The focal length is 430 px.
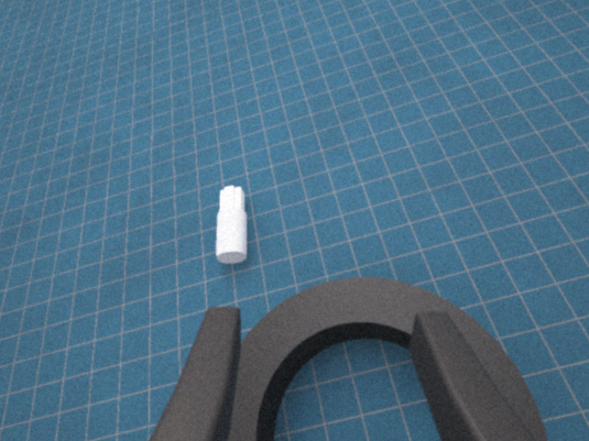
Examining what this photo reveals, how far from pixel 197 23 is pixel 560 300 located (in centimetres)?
32.0

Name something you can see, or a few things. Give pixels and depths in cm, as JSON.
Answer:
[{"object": "plug", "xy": [231, 227], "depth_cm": 21.6}]

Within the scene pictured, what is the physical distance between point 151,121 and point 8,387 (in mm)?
178

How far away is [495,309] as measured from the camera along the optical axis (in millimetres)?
180

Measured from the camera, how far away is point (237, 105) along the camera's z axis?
28.2 cm

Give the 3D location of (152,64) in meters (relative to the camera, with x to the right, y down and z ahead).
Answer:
(-0.112, -0.124, 0.330)

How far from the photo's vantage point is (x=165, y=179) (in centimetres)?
26.3

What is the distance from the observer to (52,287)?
0.792 feet

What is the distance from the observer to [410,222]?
20.9cm

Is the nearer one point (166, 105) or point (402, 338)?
point (402, 338)

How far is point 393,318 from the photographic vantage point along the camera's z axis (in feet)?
0.539

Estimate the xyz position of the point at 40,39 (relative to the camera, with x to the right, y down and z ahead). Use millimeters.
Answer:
(-243, -173, 396)

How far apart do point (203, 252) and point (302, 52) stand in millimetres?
160

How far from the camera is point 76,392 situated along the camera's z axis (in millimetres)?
206

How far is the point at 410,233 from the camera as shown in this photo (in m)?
0.206

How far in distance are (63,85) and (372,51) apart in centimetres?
25.2
